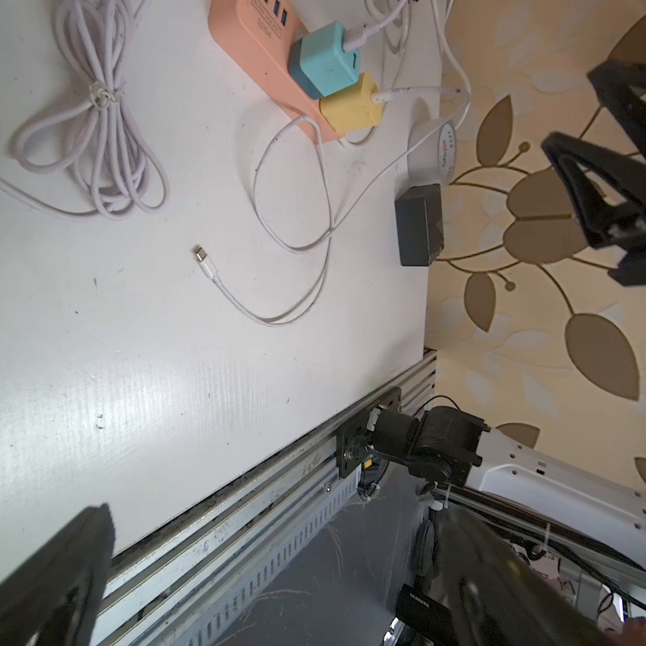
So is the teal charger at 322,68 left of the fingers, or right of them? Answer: Right.
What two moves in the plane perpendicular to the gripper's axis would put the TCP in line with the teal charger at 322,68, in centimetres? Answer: Right: 3.7 centimetres, then up: 12.6 centimetres.
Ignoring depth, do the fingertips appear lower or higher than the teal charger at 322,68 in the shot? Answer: Lower.
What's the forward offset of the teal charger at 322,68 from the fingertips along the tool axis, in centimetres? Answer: Around 27.4 centimetres.
